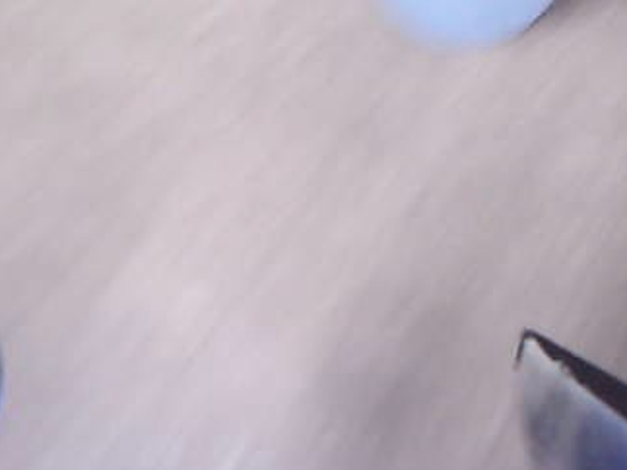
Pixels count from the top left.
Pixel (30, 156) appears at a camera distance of 259 mm.
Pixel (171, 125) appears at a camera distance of 261 mm.
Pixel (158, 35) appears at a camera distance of 269 mm.
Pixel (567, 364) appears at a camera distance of 123 mm.
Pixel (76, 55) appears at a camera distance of 267 mm.
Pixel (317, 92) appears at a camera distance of 262 mm.
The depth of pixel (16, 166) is 258 mm.
